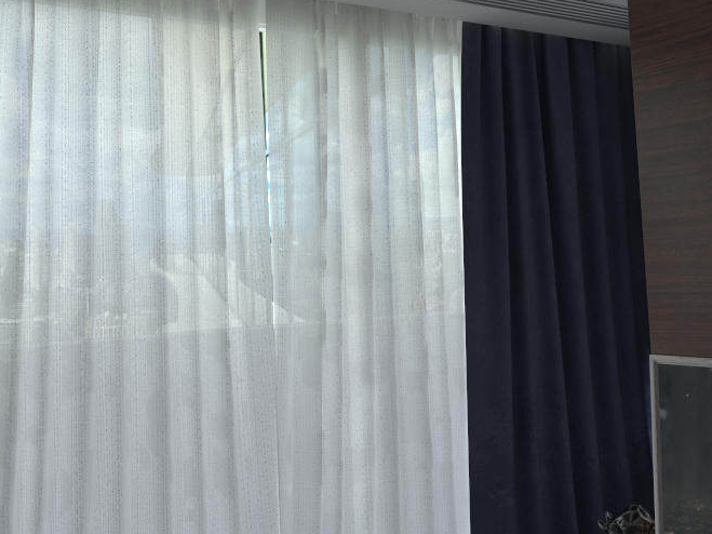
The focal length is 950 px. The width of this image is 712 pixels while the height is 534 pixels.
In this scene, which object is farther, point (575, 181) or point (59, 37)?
point (575, 181)

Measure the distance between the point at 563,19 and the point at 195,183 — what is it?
1812 millimetres

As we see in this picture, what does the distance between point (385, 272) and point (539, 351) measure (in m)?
0.91

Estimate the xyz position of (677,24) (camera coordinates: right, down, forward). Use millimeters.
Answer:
(970, -728, 2793)

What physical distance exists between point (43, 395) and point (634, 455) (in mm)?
2836

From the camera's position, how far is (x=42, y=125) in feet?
10.2

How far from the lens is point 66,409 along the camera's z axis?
316cm

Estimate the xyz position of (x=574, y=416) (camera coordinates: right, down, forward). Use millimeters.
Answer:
(995, 677, 4413)

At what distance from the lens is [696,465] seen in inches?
110

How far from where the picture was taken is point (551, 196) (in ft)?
14.4

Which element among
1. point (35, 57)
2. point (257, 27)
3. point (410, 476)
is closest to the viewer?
point (35, 57)

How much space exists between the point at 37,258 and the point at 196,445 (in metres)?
0.84

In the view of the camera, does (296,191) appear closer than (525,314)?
Yes

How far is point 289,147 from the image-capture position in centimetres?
361

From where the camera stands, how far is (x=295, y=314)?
144 inches

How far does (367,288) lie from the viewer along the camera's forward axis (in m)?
3.76

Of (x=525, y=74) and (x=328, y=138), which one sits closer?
(x=328, y=138)

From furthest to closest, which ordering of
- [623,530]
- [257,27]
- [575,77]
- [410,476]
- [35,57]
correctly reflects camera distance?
1. [575,77]
2. [410,476]
3. [257,27]
4. [623,530]
5. [35,57]

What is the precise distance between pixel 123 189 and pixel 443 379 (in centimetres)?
155

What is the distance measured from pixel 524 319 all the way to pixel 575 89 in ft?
3.79

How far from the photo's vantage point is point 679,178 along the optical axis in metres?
2.82

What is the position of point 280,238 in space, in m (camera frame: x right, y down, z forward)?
(-0.28, -0.11, 3.59)

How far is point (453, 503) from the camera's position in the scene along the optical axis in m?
4.01
